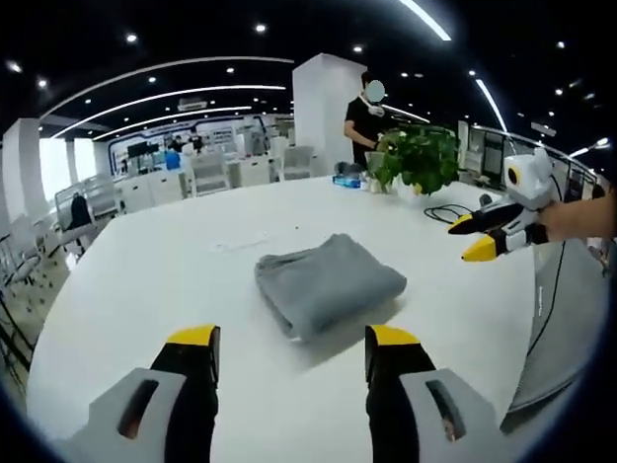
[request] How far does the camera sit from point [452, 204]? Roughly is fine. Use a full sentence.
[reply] From the lens, point [452, 204] is about 31 in away.
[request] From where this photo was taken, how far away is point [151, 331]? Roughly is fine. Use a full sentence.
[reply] From where the picture was taken, point [151, 331] is about 9 in away.
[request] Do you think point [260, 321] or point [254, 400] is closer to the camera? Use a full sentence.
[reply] Looking at point [260, 321] and point [254, 400], what sits nearer the lens is point [254, 400].
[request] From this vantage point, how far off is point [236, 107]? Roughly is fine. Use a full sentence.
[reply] Measured from the camera, point [236, 107] is 208 in away.
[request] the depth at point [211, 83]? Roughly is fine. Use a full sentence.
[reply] The depth of point [211, 83] is 146 in.
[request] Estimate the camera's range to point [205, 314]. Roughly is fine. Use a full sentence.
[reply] Measured from the camera, point [205, 314] is 11 in away.
